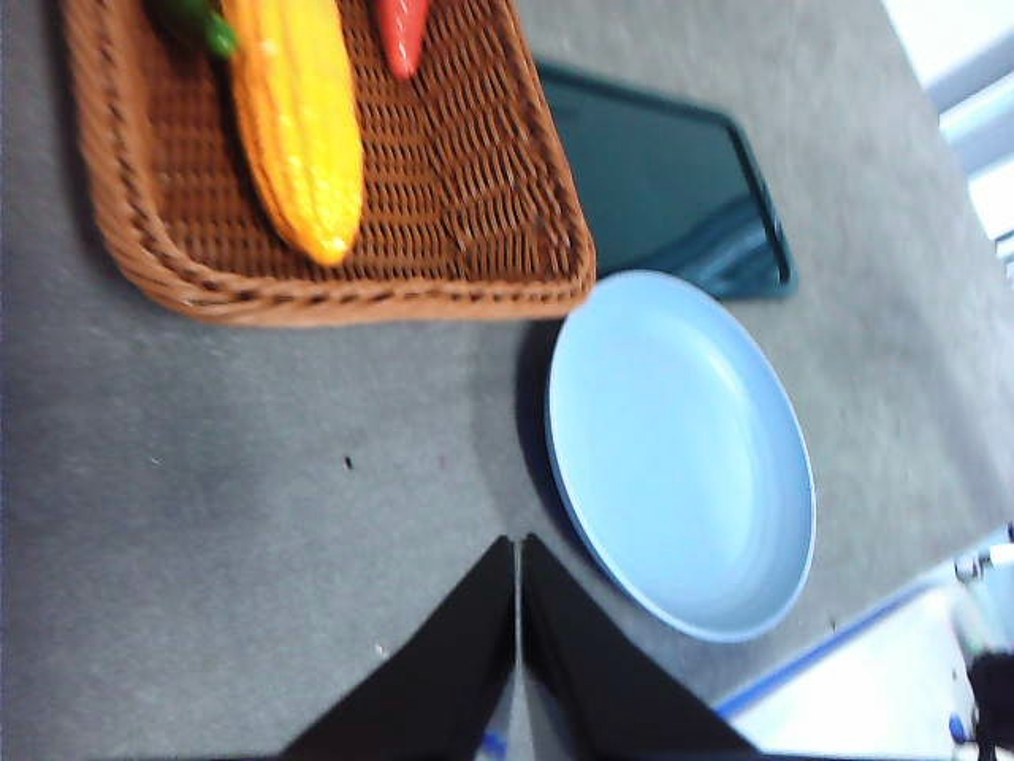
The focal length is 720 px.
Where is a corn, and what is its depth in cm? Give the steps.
Pixel: (297, 119)
Opposite edges: (242, 138), (356, 121)
Span in the image = sqrt((356 - 242)**2 + (138 - 121)**2) = 115 px
Real span ~ 4.3 cm
Distance = focal length * real span / span in the image = 720 * 4.3 / 115 = 26.9 cm
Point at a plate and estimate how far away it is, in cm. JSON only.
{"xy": [682, 452], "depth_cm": 41.7}
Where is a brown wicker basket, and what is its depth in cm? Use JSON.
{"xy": [461, 208], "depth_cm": 35.3}
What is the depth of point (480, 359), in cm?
35.5
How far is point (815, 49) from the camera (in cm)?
77.4
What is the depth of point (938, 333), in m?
0.70
